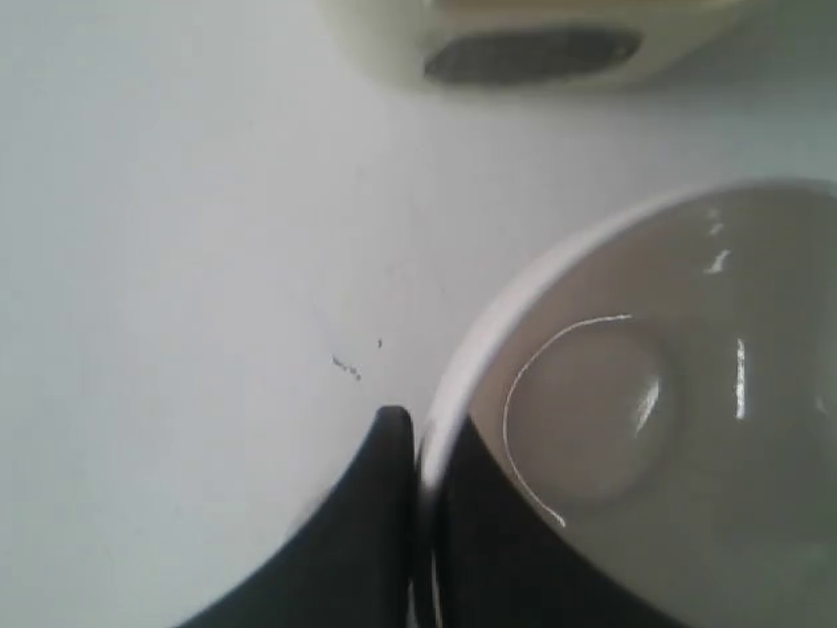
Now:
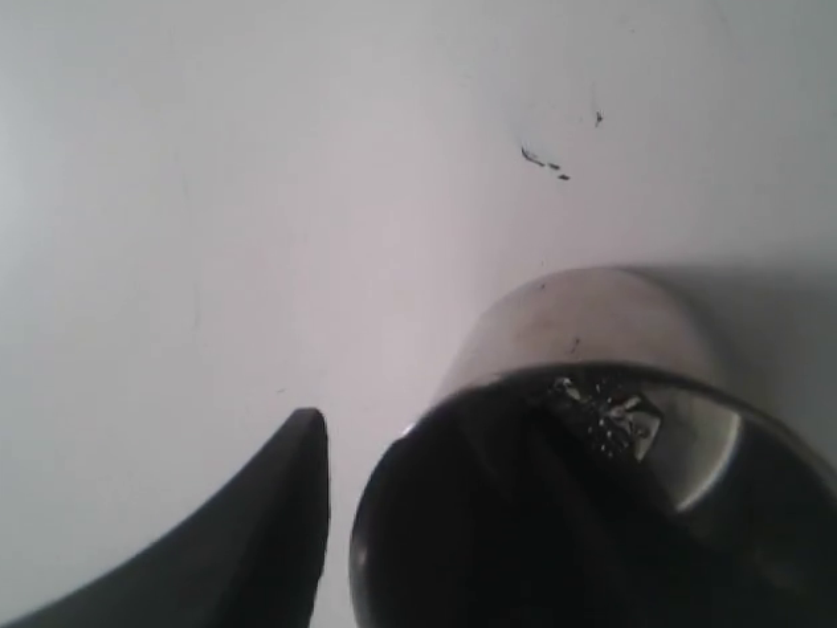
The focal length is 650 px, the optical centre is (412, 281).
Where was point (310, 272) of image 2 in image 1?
[169, 426]
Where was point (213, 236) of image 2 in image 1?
[93, 396]
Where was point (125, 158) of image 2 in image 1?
[27, 333]
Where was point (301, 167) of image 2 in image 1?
[173, 350]
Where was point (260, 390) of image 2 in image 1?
[113, 520]
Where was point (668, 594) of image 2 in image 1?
on the gripper
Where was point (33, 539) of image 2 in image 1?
out of view
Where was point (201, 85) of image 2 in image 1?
[103, 287]
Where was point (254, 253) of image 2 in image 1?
[126, 410]
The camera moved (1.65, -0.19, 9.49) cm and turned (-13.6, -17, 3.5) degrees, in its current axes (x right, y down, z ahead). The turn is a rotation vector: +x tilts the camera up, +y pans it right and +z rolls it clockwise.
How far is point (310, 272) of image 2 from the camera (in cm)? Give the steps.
Match in image 1: (169, 426)
Lens distortion: small
Without the rotation = (169, 426) rotated by (13.6, 17, -3.5) degrees = (380, 272)
Shift in x = 380 − 310 = 70 px
Pixels from centre = 380 − 412 = -32 px
Depth = (focal length × move right − pixels from centre × move ahead) ÷ shift = (650 × 1.65 − (-32) × 9.49) ÷ 70 = (1072.5 − (-303.68)) ÷ 70 = 1376.18 ÷ 70 = 19.7 cm
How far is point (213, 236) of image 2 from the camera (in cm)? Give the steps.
Match in image 1: (93, 396)
Lens distortion: small
Without the rotation = (93, 396) rotated by (13.6, 17, -3.5) degrees = (313, 248)
Shift in x = 313 − 213 = 100 px
Pixels from centre = 313 − 412 = -99 px
Depth = (focal length × move right − pixels from centre × move ahead) ÷ shift = (650 × 1.65 − (-99) × 9.49) ÷ 100 = (1072.5 − (-939.51)) ÷ 100 = 2012.01 ÷ 100 = 20.1 cm
